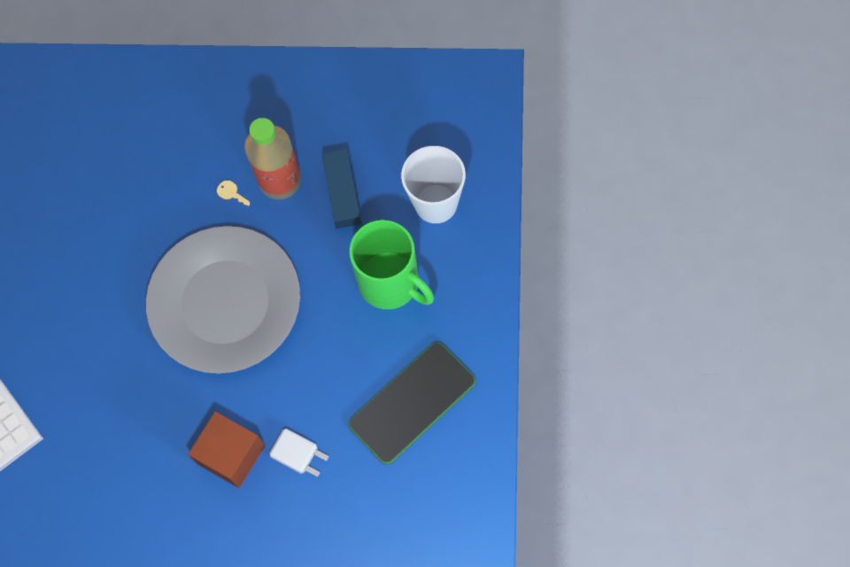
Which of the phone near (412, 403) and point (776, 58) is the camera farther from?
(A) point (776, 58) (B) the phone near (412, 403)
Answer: (A)
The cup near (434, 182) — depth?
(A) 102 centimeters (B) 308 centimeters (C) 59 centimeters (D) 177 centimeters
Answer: (D)
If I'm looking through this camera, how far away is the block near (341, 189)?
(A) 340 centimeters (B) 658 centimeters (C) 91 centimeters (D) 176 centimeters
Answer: (D)
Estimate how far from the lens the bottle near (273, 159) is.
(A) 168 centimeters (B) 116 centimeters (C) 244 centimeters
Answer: (A)
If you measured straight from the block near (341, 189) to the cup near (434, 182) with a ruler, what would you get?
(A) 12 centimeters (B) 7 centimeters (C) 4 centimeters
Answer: (A)
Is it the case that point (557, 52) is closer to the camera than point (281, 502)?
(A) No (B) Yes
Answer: (A)
